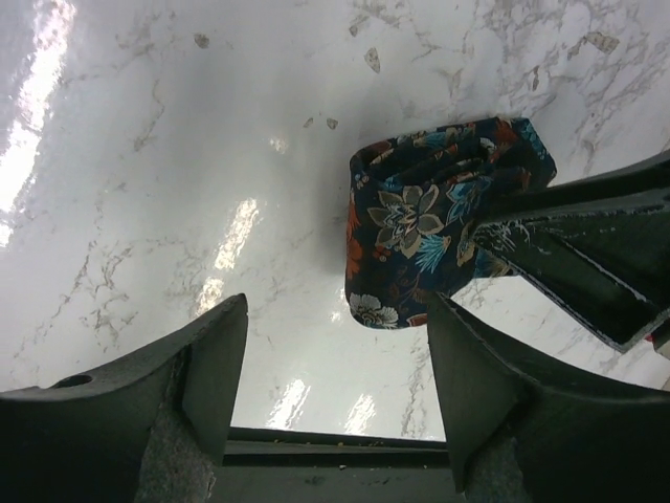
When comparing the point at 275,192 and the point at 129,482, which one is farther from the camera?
the point at 275,192

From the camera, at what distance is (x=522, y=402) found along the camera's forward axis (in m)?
0.071

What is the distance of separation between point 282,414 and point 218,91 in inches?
7.58

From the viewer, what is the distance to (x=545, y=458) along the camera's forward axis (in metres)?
0.064

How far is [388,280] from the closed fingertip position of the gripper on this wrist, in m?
0.038

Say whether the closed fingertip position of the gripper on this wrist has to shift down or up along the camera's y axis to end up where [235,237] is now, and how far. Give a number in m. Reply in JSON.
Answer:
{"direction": "up", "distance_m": 0.026}

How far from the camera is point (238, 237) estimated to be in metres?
0.197

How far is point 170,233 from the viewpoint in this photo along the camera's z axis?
18.3cm

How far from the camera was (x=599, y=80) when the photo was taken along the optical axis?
24.5 cm

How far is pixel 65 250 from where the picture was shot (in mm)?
169

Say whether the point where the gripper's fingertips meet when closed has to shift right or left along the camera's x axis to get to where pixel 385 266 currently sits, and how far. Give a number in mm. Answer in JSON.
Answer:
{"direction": "right", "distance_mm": 21}

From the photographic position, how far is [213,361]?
0.108m

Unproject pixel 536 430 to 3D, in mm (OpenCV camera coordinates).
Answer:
(31, 29, 66)

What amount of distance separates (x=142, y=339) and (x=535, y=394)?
0.186 m

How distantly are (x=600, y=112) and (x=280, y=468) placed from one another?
31.4cm

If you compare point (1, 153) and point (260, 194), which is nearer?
point (1, 153)

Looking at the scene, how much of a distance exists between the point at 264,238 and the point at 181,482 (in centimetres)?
12.9

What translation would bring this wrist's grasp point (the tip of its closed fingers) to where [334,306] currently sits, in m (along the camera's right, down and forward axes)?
(-0.002, 0.012, 0.089)

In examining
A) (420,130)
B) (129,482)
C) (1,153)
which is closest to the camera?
(129,482)

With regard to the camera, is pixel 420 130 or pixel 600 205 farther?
pixel 420 130

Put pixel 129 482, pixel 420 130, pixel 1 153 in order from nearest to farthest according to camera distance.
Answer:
pixel 129 482
pixel 1 153
pixel 420 130

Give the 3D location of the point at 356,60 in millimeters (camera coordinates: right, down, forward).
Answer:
(7, -86, 183)

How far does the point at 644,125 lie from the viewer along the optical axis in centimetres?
27.9

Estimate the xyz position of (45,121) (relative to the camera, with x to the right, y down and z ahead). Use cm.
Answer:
(-10.8, -4.8, 14.8)

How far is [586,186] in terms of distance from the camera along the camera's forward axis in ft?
0.639

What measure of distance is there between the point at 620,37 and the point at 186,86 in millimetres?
244

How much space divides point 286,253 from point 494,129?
12.5 cm
